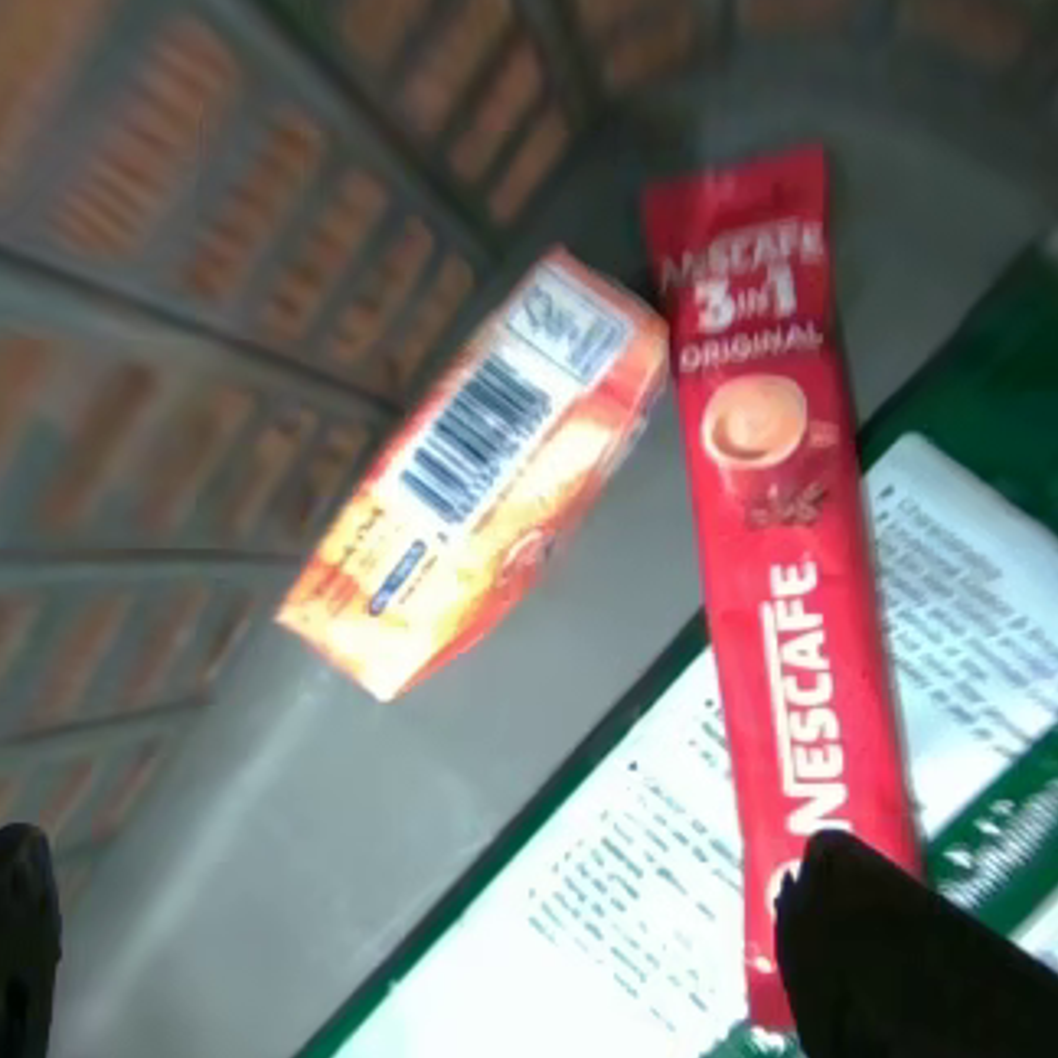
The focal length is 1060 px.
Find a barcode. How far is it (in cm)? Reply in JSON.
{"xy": [494, 413], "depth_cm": 17.0}
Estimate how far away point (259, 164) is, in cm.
12.7
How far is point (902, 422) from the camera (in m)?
0.192
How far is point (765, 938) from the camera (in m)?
0.191
